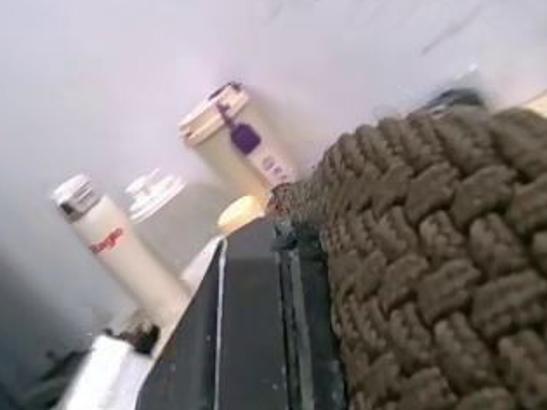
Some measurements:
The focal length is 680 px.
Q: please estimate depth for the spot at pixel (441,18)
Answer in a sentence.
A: In camera coordinates, the spot at pixel (441,18) has a depth of 27.9 inches.
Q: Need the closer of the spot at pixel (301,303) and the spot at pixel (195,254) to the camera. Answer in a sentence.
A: Of the spot at pixel (301,303) and the spot at pixel (195,254), the one in front from the camera's view is the spot at pixel (301,303).
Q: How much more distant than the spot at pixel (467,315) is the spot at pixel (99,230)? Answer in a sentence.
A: Seen from the camera, the spot at pixel (99,230) lies further off than the spot at pixel (467,315) by about 31.7 inches.
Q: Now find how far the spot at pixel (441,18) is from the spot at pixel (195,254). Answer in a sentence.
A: A straight line from the spot at pixel (195,254) to the spot at pixel (441,18) would be 16.5 inches long.
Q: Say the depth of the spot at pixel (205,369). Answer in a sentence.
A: From the lens, the spot at pixel (205,369) is about 2.5 inches away.
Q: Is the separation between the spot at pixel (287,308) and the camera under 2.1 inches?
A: Nope
